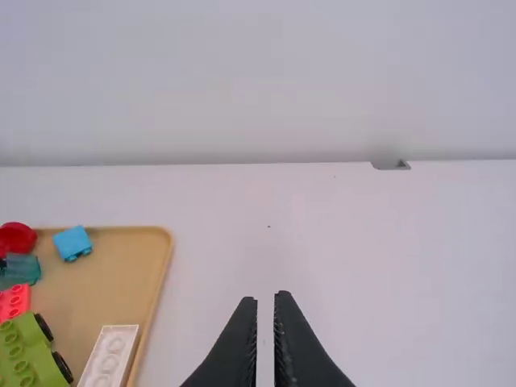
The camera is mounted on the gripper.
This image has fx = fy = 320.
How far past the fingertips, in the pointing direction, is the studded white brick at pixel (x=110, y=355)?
102 mm
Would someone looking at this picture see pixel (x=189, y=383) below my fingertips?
yes
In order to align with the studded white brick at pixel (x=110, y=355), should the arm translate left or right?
left
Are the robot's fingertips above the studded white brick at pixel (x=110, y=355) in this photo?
yes
